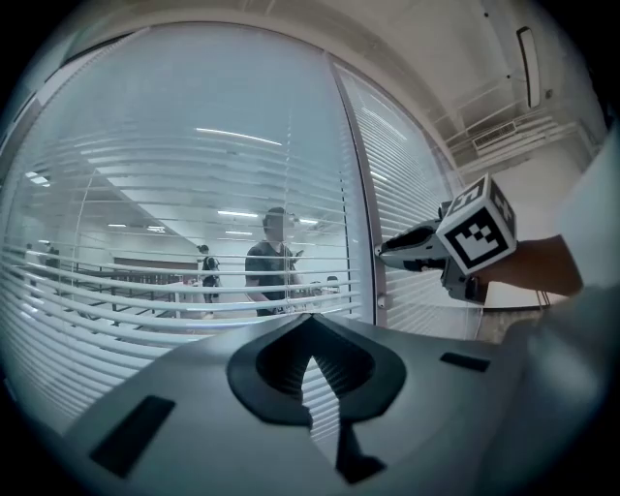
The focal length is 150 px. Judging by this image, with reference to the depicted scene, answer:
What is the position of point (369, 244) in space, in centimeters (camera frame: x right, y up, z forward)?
(10.8, 0.3, 26.1)

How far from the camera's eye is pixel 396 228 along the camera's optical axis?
1.039 feet

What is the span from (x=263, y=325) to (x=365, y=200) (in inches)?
10.94

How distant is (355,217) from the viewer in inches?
10.54

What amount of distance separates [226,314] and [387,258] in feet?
0.816

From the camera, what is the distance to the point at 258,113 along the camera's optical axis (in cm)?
20.1

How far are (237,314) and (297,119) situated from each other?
0.354 meters

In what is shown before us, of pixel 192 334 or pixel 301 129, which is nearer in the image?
pixel 192 334

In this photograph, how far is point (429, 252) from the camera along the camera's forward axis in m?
0.155

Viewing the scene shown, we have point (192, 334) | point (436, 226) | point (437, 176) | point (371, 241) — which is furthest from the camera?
point (437, 176)

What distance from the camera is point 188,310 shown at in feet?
0.434

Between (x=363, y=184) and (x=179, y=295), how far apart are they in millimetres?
354

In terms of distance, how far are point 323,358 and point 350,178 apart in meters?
0.294

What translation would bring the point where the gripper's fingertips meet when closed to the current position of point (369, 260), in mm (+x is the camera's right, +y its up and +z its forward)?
(98, 28, 146)

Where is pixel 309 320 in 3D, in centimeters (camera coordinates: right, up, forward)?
(-0.1, -5.1, 9.5)

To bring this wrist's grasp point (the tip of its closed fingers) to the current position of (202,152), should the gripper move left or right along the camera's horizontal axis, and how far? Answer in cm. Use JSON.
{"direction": "left", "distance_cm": 16.5}

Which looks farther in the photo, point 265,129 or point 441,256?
point 265,129

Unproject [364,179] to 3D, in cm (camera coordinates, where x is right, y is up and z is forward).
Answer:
(11.2, 14.1, 28.3)

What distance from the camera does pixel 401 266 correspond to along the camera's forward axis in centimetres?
19.5

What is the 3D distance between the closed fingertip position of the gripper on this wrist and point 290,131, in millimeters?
293

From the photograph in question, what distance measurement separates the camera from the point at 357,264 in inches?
9.96

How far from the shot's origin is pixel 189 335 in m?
0.126

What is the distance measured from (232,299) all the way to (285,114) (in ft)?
1.096

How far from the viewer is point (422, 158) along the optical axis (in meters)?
0.555

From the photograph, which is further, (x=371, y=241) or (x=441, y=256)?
(x=371, y=241)

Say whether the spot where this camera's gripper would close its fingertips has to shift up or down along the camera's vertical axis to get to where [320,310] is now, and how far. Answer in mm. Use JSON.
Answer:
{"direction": "down", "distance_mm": 43}

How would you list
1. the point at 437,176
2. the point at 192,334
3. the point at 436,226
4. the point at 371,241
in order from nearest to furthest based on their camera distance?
1. the point at 192,334
2. the point at 436,226
3. the point at 371,241
4. the point at 437,176
